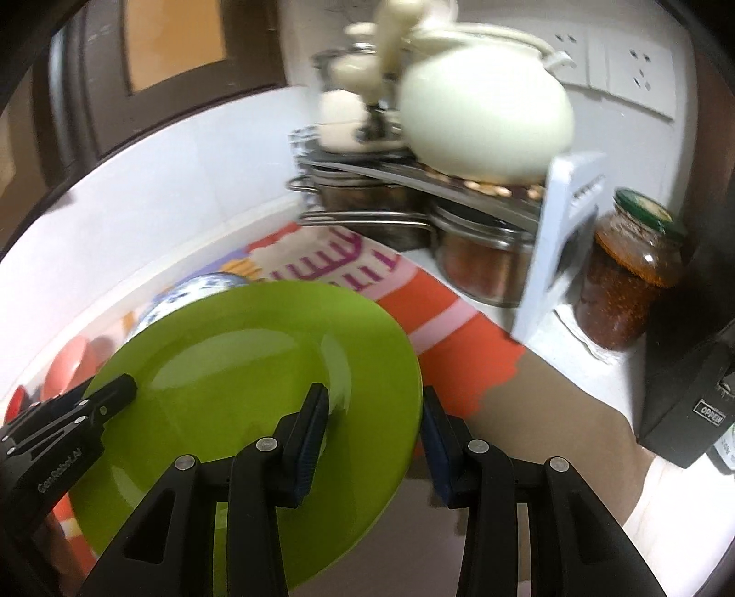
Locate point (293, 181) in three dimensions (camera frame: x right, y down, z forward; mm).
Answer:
(-119, -205, 385)

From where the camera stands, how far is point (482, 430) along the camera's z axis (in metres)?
0.19

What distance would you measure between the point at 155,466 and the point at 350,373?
0.13m

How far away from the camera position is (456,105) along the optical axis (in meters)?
0.14

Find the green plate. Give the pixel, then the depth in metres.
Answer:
(239, 368), 0.149 metres

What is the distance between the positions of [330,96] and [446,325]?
297 millimetres

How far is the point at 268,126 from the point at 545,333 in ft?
1.52

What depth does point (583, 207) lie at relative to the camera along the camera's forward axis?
0.15 metres

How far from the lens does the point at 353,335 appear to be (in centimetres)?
13.8

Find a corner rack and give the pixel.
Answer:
(565, 216)

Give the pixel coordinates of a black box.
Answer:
(689, 395)

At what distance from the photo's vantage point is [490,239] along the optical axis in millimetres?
223

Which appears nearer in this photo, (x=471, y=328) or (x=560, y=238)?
(x=560, y=238)

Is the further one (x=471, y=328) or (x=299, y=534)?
(x=471, y=328)

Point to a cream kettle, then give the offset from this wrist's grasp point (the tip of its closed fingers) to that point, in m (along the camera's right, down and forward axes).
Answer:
(483, 110), offset (0.069, -0.165, 0.004)

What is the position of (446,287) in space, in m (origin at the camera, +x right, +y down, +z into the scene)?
(0.081, -0.031, 0.299)

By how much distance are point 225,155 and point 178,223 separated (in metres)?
0.13

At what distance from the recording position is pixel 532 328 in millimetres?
206

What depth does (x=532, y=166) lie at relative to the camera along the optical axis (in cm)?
15.4

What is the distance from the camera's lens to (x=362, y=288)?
0.32 metres

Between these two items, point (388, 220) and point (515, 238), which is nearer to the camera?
point (515, 238)
